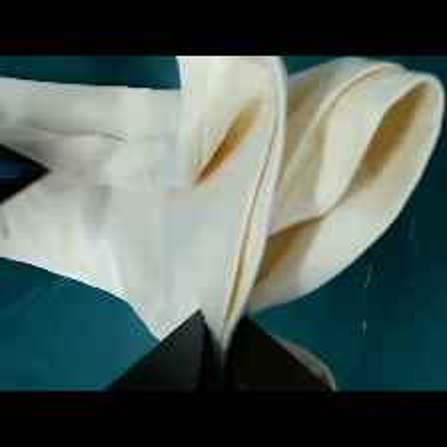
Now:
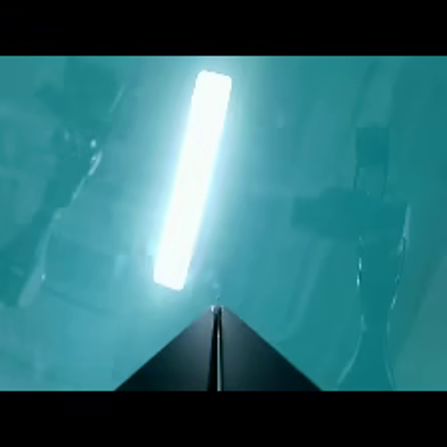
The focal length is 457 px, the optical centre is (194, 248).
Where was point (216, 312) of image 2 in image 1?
on the gripper
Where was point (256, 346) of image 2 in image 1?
on the gripper
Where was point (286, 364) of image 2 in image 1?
on the gripper
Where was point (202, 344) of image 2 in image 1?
on the gripper
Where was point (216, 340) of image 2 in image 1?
on the gripper
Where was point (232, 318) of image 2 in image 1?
on the gripper
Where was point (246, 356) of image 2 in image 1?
on the gripper
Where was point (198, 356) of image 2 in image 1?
on the gripper
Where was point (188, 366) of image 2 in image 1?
on the gripper
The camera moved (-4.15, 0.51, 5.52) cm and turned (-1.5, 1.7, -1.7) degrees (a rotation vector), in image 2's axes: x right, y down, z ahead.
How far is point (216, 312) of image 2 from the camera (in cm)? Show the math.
Same point in image 1: it moves with the camera, so can't triangulate
Depth by eye ≈ 16.1 cm
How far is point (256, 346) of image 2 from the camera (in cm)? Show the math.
Same point in image 1: it moves with the camera, so can't triangulate
Depth by eye ≈ 12.9 cm
